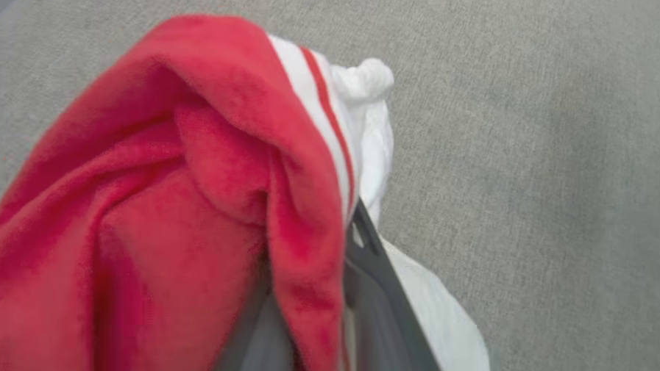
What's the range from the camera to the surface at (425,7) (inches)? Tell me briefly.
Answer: 9.5 in or so.
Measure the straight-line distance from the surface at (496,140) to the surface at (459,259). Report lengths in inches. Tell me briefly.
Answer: About 3.0 in, straight-line.
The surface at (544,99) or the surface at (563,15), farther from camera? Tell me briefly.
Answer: The surface at (563,15) is the more distant one.
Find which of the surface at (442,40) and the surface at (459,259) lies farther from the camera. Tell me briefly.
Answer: The surface at (442,40) is further away.
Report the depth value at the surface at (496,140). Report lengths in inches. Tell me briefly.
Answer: Somewhere near 8.2 in.
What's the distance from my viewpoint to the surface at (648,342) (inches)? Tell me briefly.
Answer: Estimated at 7.4 in.
